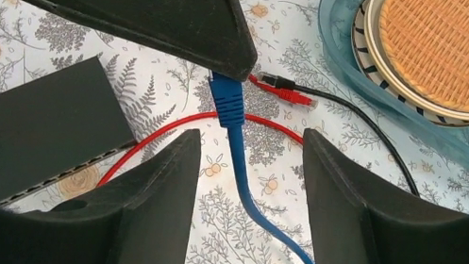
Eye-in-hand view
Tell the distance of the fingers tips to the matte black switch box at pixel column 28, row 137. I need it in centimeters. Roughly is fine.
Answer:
29
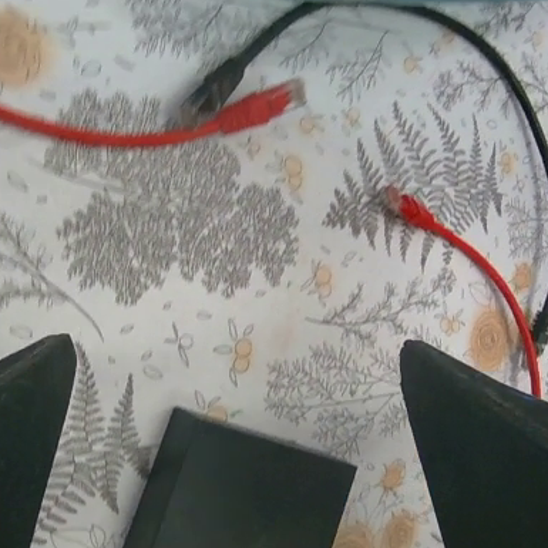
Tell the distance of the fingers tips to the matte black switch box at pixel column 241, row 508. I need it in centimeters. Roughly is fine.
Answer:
13
